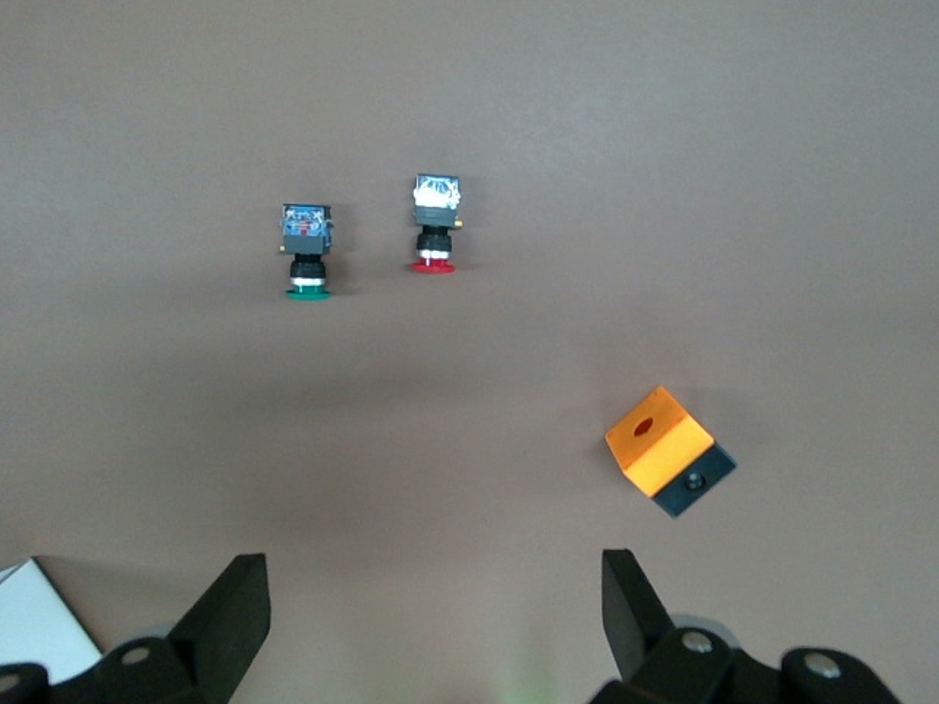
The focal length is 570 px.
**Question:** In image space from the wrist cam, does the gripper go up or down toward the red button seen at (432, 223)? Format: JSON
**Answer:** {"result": "up"}

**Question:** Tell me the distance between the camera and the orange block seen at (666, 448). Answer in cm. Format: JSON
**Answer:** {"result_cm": 45.8}

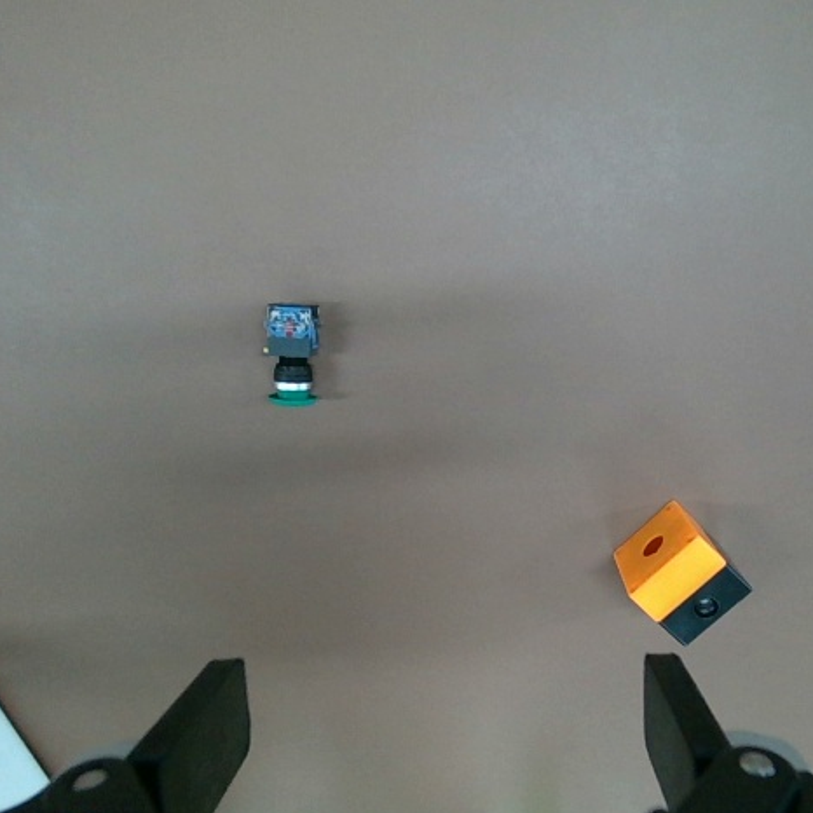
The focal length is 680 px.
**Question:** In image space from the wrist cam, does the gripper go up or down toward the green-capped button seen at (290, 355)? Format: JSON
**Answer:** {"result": "up"}

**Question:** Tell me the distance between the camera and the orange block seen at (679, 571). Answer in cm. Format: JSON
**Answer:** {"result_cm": 50.7}

